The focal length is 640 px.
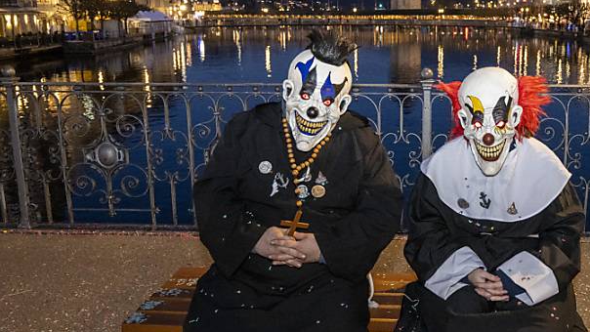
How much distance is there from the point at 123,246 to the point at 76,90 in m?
1.79

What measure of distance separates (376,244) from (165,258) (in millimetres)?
2933

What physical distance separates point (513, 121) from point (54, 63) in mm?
46127

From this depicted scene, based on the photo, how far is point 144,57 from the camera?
2096 inches

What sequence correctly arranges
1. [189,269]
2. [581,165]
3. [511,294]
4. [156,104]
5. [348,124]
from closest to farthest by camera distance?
1. [511,294]
2. [348,124]
3. [189,269]
4. [581,165]
5. [156,104]

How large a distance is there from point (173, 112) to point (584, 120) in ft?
48.6

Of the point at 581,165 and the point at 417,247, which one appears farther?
the point at 581,165

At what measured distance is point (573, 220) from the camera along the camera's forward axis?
2.78 meters

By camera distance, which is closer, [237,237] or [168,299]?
[237,237]

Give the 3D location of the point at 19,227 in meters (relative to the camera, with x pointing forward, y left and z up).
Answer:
(6.30, 2.53, -0.56)

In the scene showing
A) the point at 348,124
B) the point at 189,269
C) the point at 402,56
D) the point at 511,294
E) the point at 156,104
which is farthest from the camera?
the point at 402,56

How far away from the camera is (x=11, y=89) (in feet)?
20.1

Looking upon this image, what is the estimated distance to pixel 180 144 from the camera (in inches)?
736

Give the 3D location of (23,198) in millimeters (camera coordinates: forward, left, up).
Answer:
(6229, 2462, -292)

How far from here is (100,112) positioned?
626 cm

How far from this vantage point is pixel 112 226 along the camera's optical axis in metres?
6.23

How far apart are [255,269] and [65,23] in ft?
238

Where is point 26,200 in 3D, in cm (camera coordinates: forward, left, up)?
(629, 246, -31)

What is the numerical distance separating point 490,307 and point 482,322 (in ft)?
0.52

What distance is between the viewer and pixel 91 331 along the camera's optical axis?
4288mm

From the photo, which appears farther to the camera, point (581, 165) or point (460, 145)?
point (581, 165)

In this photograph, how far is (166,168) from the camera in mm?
15451

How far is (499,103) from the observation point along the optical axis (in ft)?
9.12
